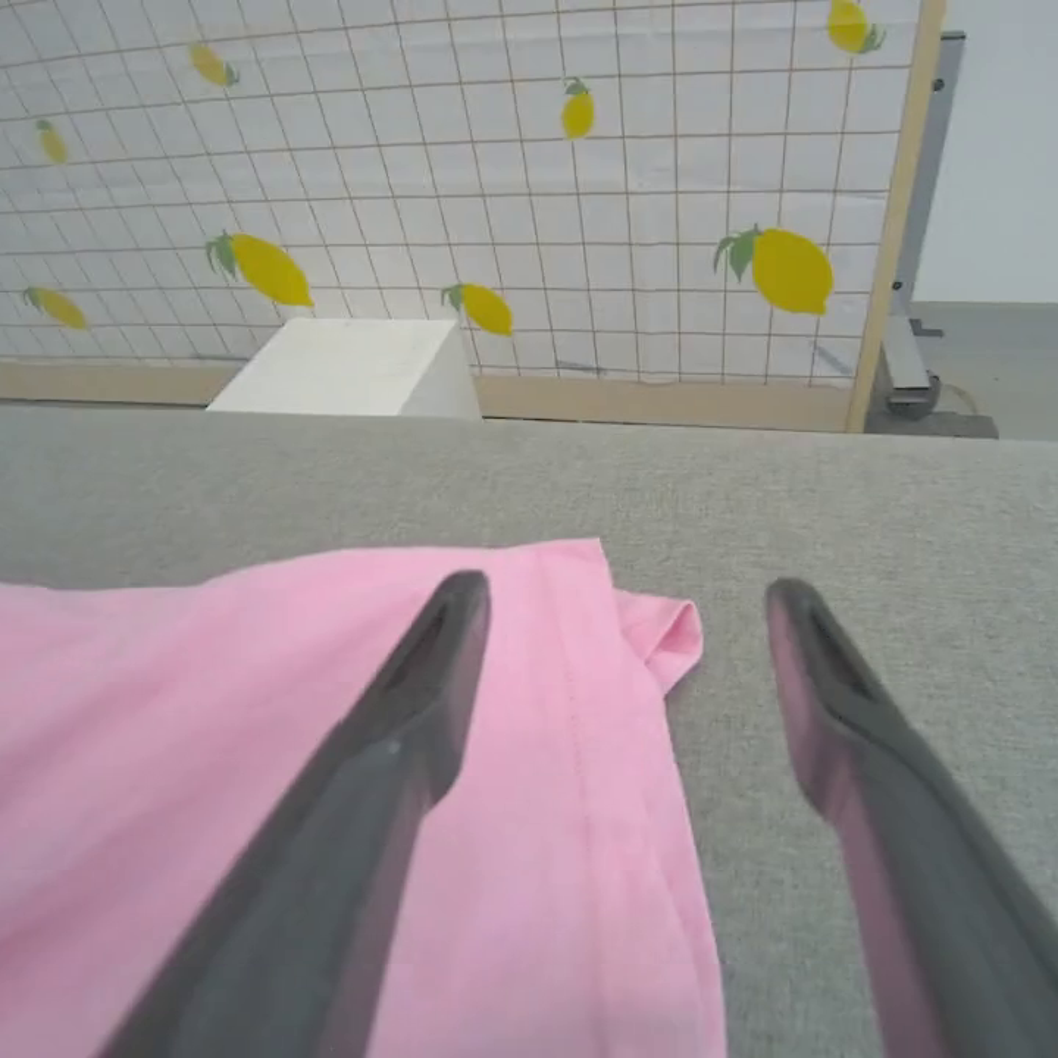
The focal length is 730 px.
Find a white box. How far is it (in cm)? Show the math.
Location: (350, 369)
Edges: (245, 364), (470, 369)
Apparent size = sqrt((470 - 245)^2 + (369 - 364)^2) = 225 px
Actual size ≈ 25.3 cm
Depth = focal length * actual size / apparent size = 730 * 25.3 / 225 = 82.1 cm
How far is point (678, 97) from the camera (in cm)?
63.9
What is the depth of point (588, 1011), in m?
0.139
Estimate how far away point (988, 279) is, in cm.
87.3
